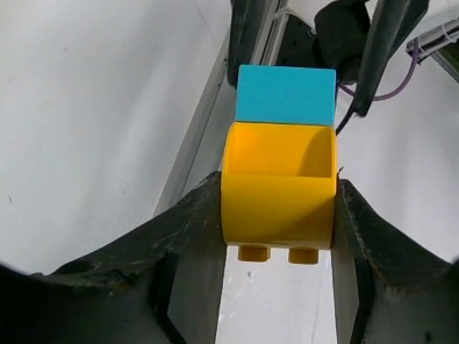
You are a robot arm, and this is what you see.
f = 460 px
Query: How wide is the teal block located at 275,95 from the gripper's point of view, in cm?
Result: 1.8 cm
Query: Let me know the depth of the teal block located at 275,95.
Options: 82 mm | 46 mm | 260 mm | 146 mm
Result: 146 mm
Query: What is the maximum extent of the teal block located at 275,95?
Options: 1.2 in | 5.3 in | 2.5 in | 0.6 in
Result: 1.2 in
